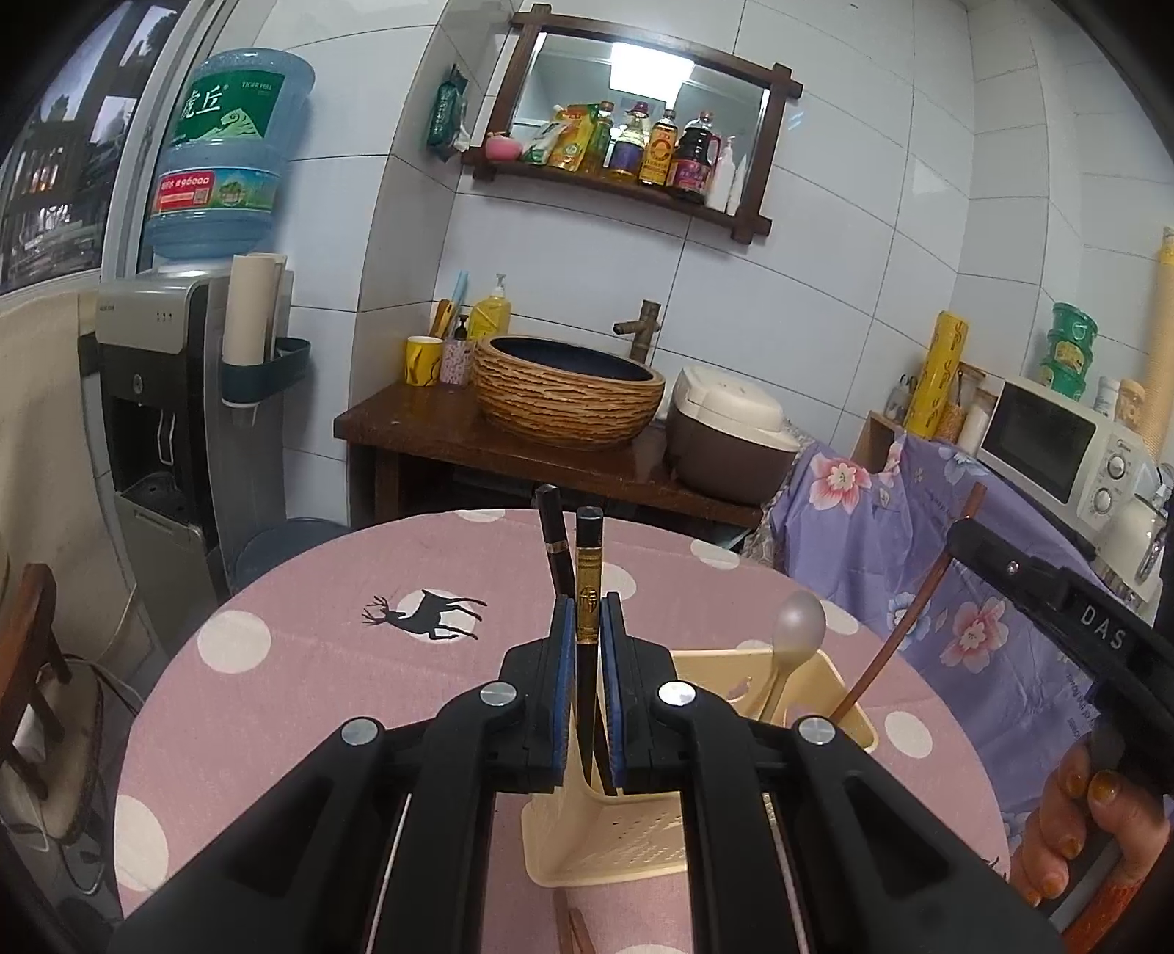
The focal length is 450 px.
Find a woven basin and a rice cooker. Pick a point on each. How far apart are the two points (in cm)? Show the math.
Woven basin: pixel (569, 392), depth ≈ 72.2 cm
Rice cooker: pixel (727, 440), depth ≈ 69.3 cm
Offset across the image ≈ 26.4 cm
Depth offset = 72.2 − 69.3 = 2.9 cm
Total distance = √(offset across the image² + depth offset²) = √(26.4² + 2.9²) = 26.6 cm
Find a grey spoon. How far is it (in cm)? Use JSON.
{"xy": [797, 632], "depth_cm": 19.9}
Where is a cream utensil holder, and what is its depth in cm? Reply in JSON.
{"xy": [624, 845], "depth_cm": 15.4}
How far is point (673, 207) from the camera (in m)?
0.895
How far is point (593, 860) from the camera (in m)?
0.166
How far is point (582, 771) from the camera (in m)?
0.127
